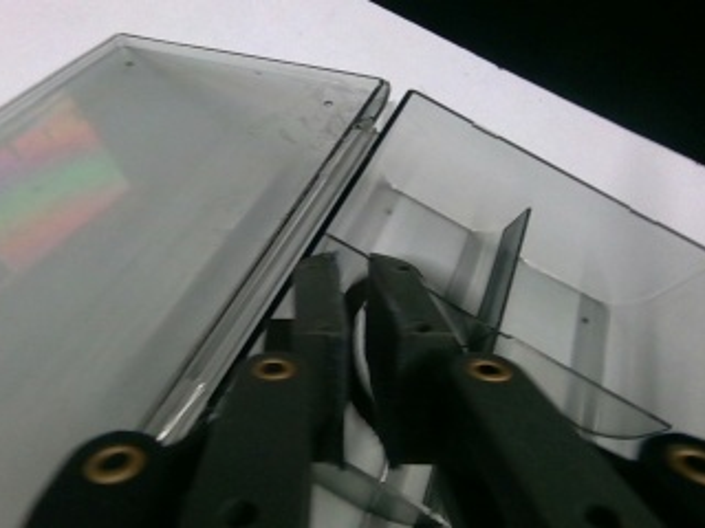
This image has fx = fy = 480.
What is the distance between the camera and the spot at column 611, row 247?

184 mm.

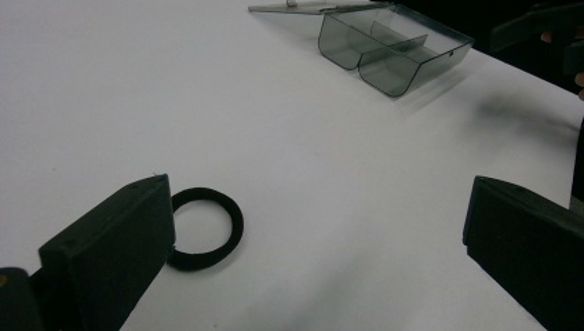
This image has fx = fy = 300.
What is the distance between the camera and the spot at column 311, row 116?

264 mm.

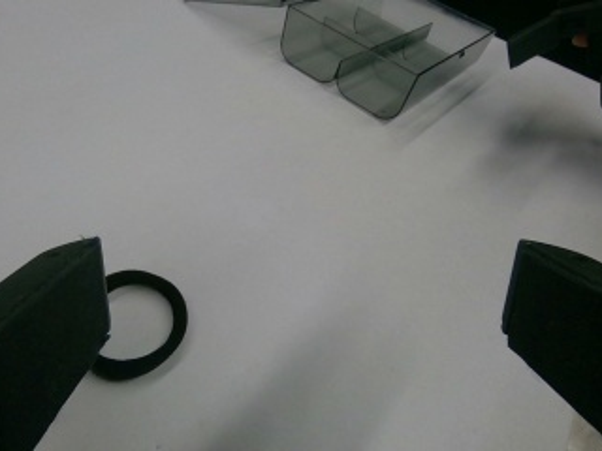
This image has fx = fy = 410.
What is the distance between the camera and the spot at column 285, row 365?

180 mm.

